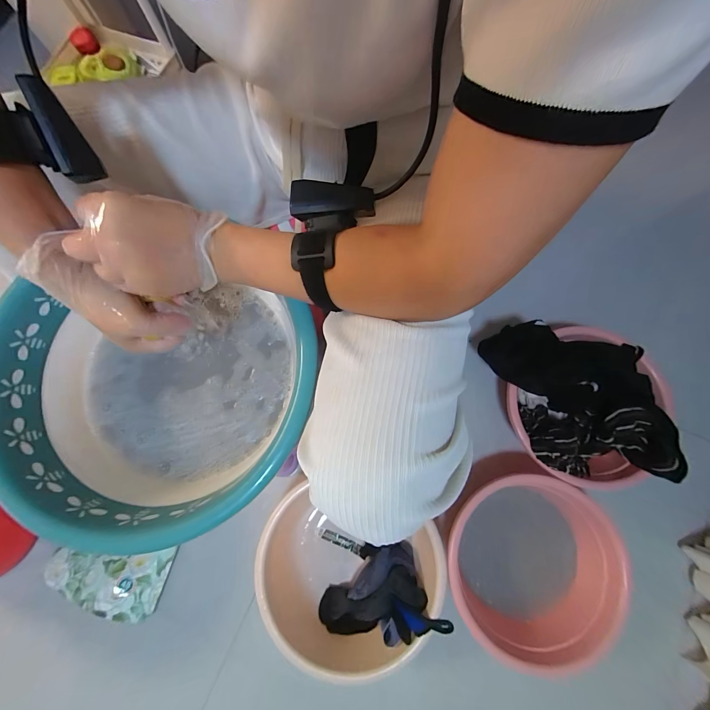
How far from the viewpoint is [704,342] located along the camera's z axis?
0.710 meters

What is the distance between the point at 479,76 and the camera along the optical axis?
0.131 metres

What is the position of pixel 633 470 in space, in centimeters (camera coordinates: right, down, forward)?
(52.3, 21.6, 56.9)

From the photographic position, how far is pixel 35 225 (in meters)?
0.242

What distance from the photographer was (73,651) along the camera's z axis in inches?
24.13

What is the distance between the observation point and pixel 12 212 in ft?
0.761

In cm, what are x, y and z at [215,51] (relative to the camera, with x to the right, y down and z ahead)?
(-8.7, -18.9, 18.9)

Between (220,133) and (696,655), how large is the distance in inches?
47.62

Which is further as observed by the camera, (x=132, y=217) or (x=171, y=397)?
(x=171, y=397)

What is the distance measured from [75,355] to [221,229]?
0.322 metres

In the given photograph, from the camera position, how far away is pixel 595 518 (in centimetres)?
56.1

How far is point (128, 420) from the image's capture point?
0.408 meters

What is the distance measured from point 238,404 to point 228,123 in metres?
0.355

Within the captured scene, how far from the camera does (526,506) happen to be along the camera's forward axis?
63.3 centimetres

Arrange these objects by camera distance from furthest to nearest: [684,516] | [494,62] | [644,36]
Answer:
[684,516] > [494,62] > [644,36]

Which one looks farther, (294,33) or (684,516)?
(684,516)

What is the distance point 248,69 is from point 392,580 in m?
0.703

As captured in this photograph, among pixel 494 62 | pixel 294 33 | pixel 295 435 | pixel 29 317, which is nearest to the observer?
pixel 494 62

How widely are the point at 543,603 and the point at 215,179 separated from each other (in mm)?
868

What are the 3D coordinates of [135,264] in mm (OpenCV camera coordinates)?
(-170, -70, 235)

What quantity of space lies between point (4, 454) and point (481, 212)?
0.493m

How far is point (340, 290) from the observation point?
0.752ft

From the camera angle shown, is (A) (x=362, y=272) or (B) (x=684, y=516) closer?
(A) (x=362, y=272)
